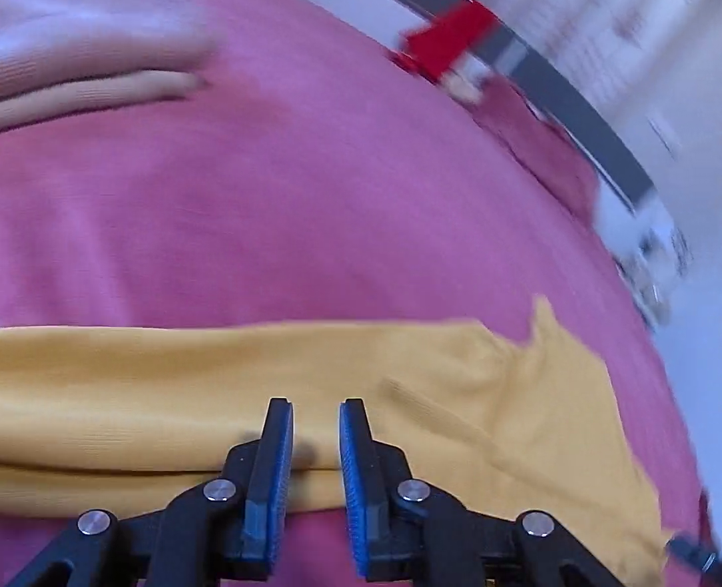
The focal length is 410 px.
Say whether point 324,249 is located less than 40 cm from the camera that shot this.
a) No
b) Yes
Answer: b)
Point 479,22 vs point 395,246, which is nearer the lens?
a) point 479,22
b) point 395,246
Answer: b)
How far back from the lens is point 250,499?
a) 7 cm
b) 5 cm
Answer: a)
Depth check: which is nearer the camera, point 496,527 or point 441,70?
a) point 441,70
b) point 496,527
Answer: b)
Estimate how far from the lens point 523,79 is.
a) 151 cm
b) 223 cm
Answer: a)
